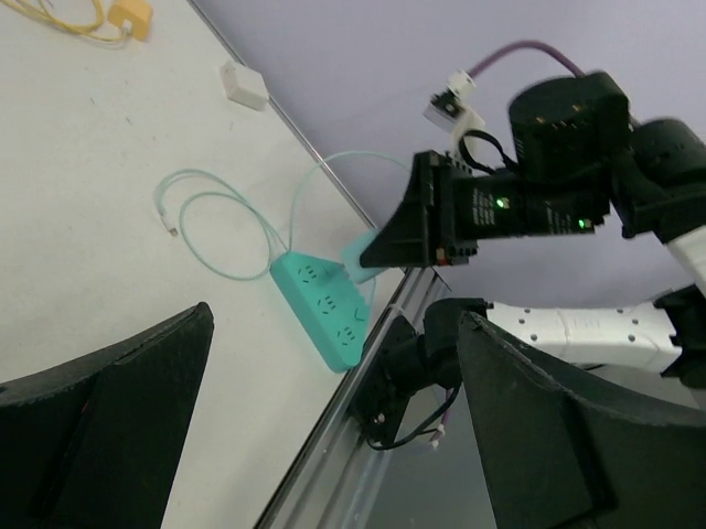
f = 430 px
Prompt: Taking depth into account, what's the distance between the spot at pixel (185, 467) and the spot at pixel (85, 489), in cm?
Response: 29.0 cm

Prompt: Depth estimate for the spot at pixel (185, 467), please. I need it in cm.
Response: 33.4 cm

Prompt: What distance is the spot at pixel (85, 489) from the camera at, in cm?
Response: 8.0 cm

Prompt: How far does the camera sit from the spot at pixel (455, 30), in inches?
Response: 24.3 in

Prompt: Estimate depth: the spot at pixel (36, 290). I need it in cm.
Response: 31.9 cm

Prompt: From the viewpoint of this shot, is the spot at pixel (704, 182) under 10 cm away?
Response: No

